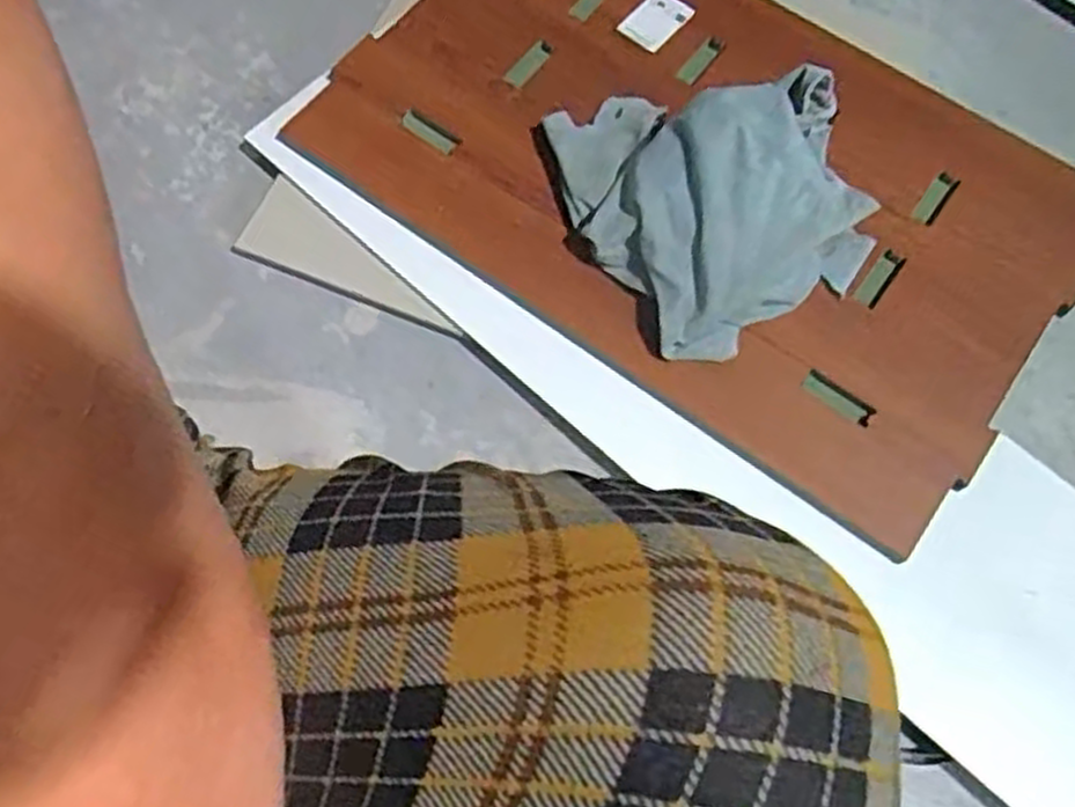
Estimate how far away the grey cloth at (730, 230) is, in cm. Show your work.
Opposite edges: (557, 189), (836, 96)
Actual span ≈ 21.1 cm
Span in pixels = √((836 − 557)² + (189 − 96)²) = 294 px
Focal length ≈ 880 px
Distance = focal length × actual span / span in pixels = 880 × 21.1 / 294 = 63.2 cm
